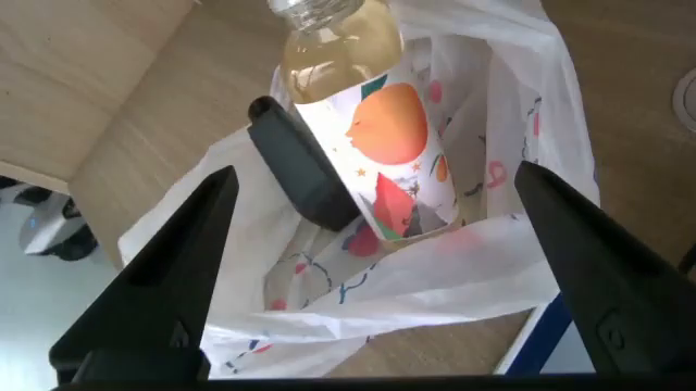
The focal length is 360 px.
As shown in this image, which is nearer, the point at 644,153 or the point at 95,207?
the point at 644,153

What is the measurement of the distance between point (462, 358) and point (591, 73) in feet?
0.70

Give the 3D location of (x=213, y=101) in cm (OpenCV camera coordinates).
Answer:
(-15.7, -10.8, 41.7)

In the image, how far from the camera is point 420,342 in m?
0.23

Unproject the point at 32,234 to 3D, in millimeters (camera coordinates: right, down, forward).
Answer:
(-1234, 160, 1380)

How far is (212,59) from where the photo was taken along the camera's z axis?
45.1cm

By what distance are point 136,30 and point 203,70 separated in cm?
11.5

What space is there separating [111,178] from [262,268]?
0.29 m

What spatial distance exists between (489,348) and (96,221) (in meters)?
0.45

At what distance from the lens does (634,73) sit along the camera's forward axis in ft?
0.78

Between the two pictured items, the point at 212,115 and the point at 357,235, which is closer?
the point at 357,235

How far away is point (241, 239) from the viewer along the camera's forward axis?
29.0cm

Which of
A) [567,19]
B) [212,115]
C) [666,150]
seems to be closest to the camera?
[666,150]

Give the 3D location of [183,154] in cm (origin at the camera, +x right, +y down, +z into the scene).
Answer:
(-18.7, -4.4, 40.3)

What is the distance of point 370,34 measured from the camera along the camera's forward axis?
0.16m

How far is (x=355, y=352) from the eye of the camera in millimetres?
250

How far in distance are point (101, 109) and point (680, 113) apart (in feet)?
2.00

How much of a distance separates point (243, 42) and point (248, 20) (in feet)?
0.12

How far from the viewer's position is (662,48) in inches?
9.31

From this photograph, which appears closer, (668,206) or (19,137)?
(668,206)

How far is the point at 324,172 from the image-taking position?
0.24 meters

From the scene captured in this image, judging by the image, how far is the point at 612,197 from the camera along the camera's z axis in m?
0.22

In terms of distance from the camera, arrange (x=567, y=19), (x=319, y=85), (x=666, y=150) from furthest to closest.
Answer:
(x=567, y=19), (x=666, y=150), (x=319, y=85)
